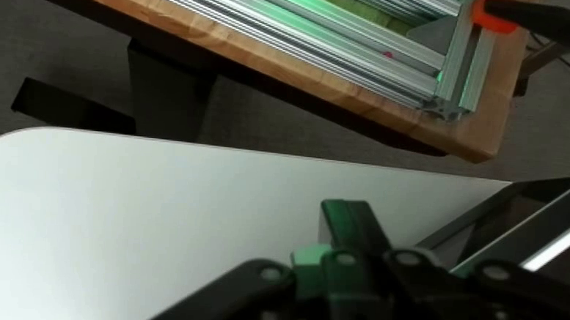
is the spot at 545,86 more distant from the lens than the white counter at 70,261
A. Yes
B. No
A
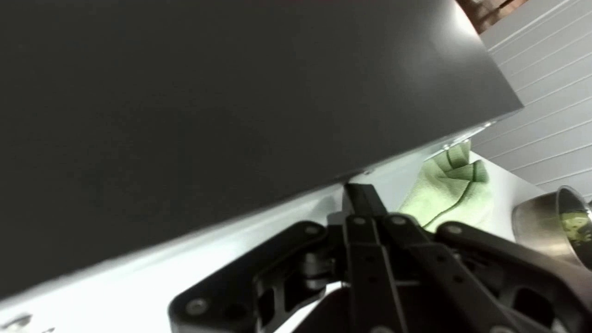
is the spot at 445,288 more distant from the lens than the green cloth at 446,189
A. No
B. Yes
A
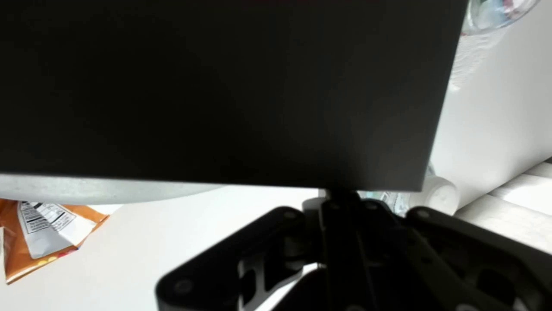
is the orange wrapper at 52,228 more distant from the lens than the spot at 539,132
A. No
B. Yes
A
